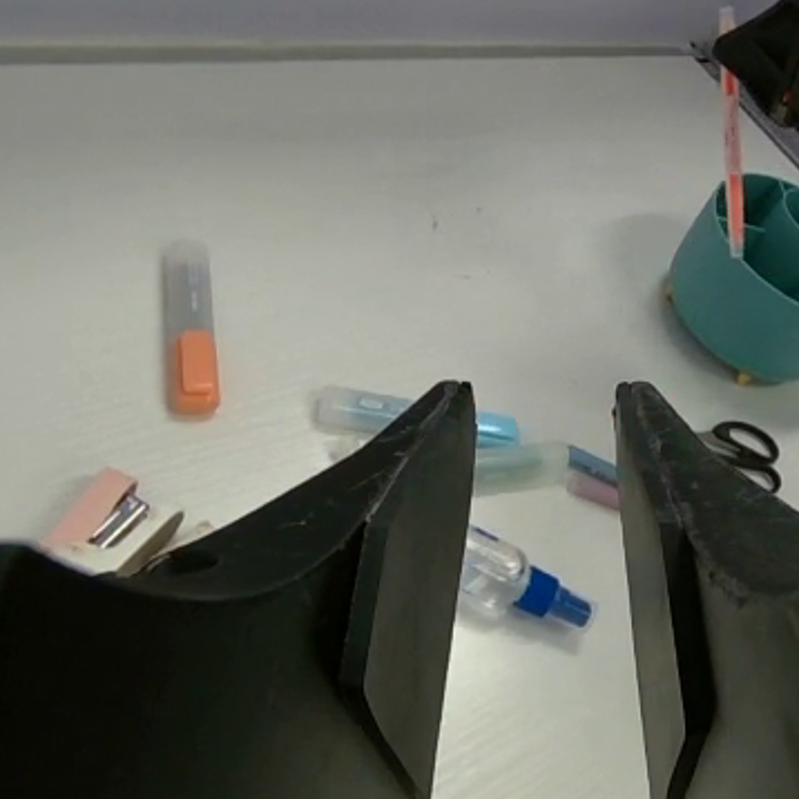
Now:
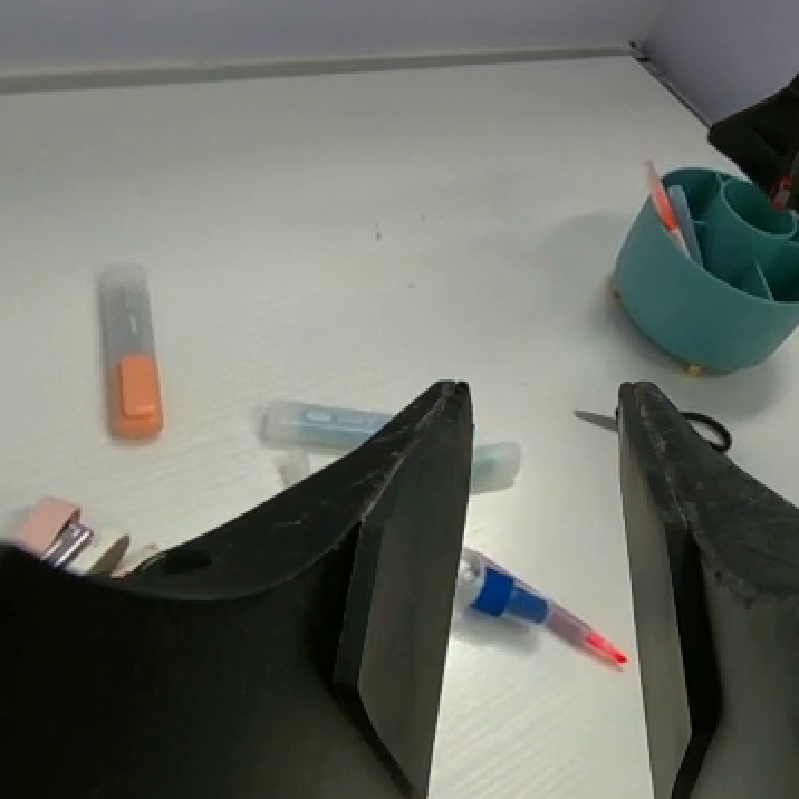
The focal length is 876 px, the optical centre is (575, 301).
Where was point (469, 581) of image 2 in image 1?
[514, 579]
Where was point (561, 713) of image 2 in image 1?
[599, 717]
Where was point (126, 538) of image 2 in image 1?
[180, 515]
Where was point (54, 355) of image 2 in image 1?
[117, 328]
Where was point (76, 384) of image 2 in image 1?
[137, 358]
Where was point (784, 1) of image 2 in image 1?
out of view
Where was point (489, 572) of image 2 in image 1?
[534, 571]
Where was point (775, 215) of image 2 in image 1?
out of view
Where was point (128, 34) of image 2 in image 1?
[199, 11]
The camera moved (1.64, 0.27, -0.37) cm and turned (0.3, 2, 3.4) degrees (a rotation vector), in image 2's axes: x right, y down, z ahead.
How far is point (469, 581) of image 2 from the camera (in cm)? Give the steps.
In image 1: (514, 579)
Lens distortion: small
Without the rotation = (514, 579) rotated by (-0.3, -2, -3.4) degrees = (500, 589)
Shift in x = 500 - 469 = 31 px
Pixels from centre = 500 - 575 = -75 px
Depth = (focal length × move right - pixels from centre × move ahead) / shift = (876 × 1.64 - (-75) × (-0.37)) / 31 = (1436.64 - 27.75) / 31 = 1408.89 / 31 = 45.4 cm
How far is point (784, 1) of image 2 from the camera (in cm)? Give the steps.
In image 1: out of view, so can't triangulate
Depth by eye ≈ 93.4 cm
